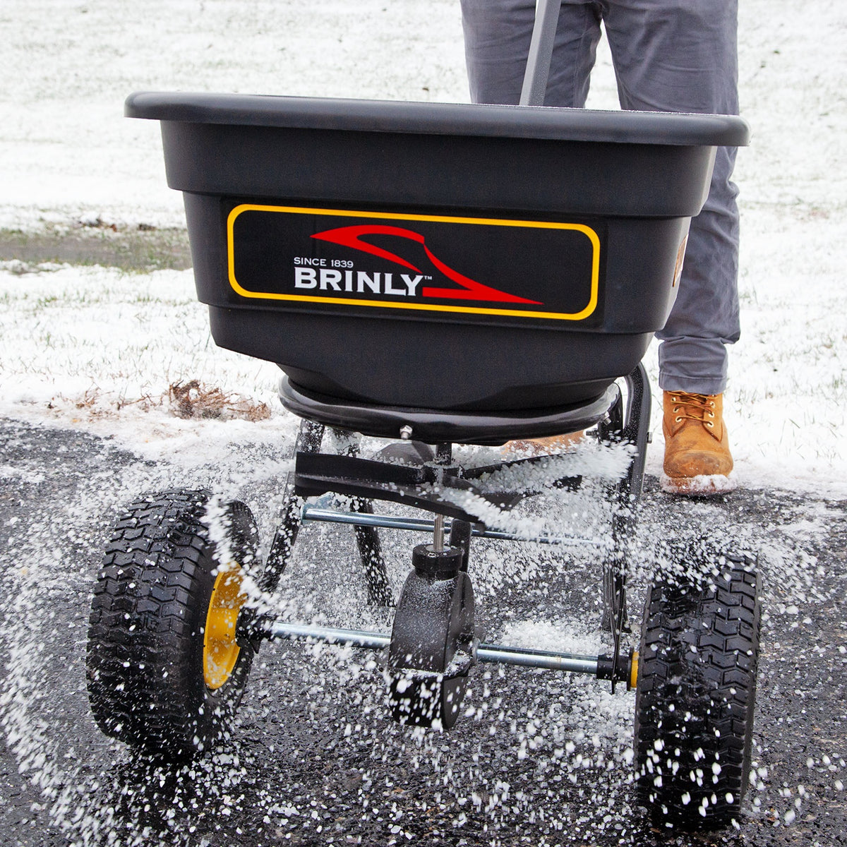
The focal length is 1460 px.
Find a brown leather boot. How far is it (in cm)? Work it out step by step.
Pixel: (695, 445)
Opposite edges: (687, 392), (701, 495)
Span in the image = √((701 − 687)² + (495 − 392)²) = 104 px
Real span ≈ 18.0 cm
Depth = focal length × real span ÷ span in the image = 1460 × 18.0 ÷ 104 = 252.7 cm
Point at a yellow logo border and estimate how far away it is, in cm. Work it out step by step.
Pixel: (401, 305)
Opposite edges: (229, 249), (597, 274)
Span in the image = √((597 − 229)² + (274 − 249)²) = 369 px
Real span ≈ 38.4 cm
Depth = focal length × real span ÷ span in the image = 1460 × 38.4 ÷ 369 = 151.9 cm
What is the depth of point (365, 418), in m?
1.619
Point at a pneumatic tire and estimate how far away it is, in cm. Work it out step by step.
Pixel: (698, 691)
Opposite edges: (685, 829), (708, 556)
Span in the image = √((708 − 685)² + (829 − 556)²) = 274 px
Real span ≈ 29.8 cm
Depth = focal length × real span ÷ span in the image = 1460 × 29.8 ÷ 274 = 158.8 cm
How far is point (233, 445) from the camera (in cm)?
282.1
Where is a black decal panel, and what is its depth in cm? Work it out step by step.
Pixel: (415, 264)
Opposite edges: (227, 249), (601, 277)
Span in the image = √((601 − 227)² + (277 − 249)²) = 375 px
Real span ≈ 39.1 cm
Depth = focal length × real span ÷ span in the image = 1460 × 39.1 ÷ 375 = 152.2 cm
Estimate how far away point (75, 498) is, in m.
2.581
